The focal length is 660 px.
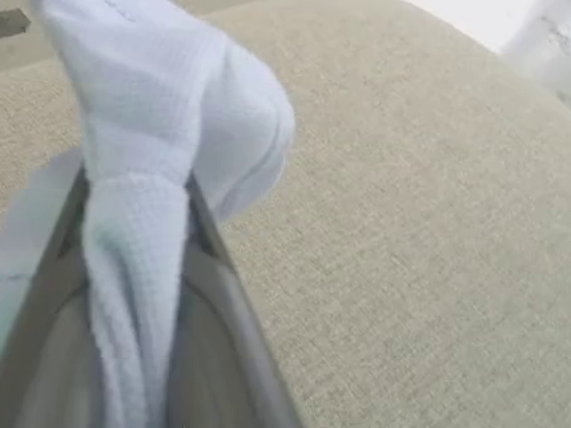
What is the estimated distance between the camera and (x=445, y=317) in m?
0.307

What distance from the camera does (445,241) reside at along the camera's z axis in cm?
33.7

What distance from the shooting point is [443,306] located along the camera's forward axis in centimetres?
31.0

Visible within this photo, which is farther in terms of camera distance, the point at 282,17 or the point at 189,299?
the point at 282,17

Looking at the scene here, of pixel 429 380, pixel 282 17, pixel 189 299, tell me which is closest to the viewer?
pixel 189 299

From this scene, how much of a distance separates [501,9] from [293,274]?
1215 millimetres

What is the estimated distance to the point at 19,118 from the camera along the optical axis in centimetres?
27.7

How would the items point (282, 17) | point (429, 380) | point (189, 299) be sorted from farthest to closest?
point (282, 17) → point (429, 380) → point (189, 299)

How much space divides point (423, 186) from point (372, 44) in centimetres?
12.1

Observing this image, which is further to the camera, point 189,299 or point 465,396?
point 465,396

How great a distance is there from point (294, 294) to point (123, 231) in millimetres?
202

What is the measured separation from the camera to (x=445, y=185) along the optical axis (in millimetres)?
364

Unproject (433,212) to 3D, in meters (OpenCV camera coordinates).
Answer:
(0.069, -0.003, 0.346)

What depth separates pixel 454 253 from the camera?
0.334 metres

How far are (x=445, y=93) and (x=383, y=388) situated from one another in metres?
0.221

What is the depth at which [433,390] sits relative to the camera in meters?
0.279

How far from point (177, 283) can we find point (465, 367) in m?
0.236

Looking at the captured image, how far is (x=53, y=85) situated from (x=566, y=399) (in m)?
0.259

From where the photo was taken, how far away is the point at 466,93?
0.440 metres

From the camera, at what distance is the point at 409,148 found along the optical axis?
373mm

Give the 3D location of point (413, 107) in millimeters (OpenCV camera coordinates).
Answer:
(72, -63, 402)

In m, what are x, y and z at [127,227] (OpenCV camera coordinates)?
(-0.019, 0.002, 0.078)
